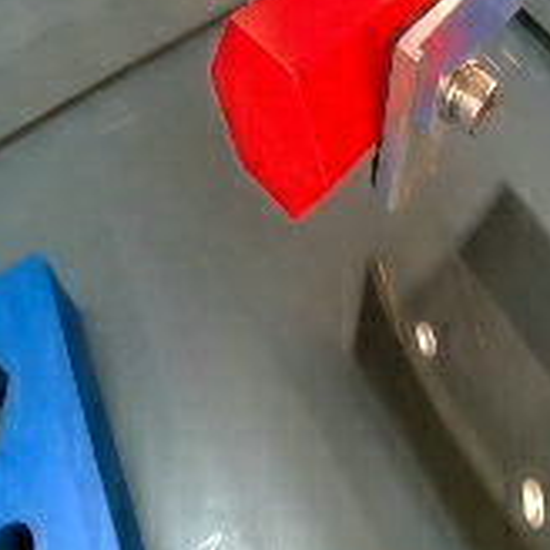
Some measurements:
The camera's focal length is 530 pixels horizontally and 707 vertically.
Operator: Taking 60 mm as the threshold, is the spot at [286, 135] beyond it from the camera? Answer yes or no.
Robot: Yes.
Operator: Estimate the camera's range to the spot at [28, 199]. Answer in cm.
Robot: 33.0 cm.
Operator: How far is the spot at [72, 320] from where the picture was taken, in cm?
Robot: 27.4 cm.
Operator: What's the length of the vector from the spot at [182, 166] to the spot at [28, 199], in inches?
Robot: 3.7 in.
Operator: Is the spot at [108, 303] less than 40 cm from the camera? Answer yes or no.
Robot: Yes.
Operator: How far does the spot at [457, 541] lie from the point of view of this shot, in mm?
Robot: 252 mm.
